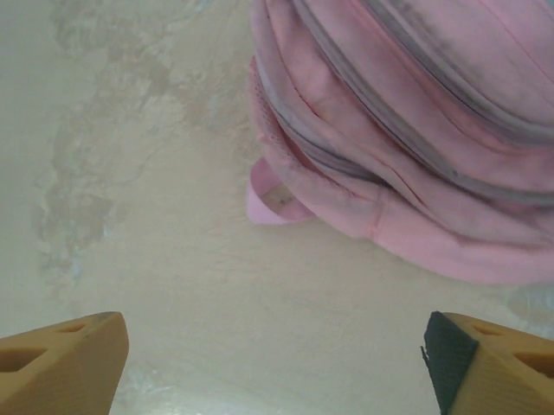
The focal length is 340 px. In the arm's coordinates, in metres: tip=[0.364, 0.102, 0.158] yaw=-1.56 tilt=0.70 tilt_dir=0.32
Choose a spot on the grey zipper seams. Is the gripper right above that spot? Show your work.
Grey zipper seams: pixel (389, 113)
Going straight down, the gripper lands at: (332, 294)
Error right in the picture ≈ 0.040 m
Error up in the picture ≈ 0.103 m
Picture right, in the arm's axes = (cos(yaw), sin(yaw)) = (cos(-1.56), sin(-1.56)) = (0.011, -1.000)
Picture up, in the arm's axes = (-sin(yaw), cos(yaw)) = (1.000, 0.011)
Move = error right × picture right + error up × picture up = 0.040 × (0.011, -1.000) + 0.103 × (1.000, 0.011) = (0.103, -0.039) m
Goal = tip + move = (0.364, 0.102) + (0.103, -0.039) = (0.467, 0.063) m
Distance to move = √(0.103² + (-0.039)²) = 0.110 m
Lined up (within 0.02 m)? 0.110 ≥ 0.02, so no
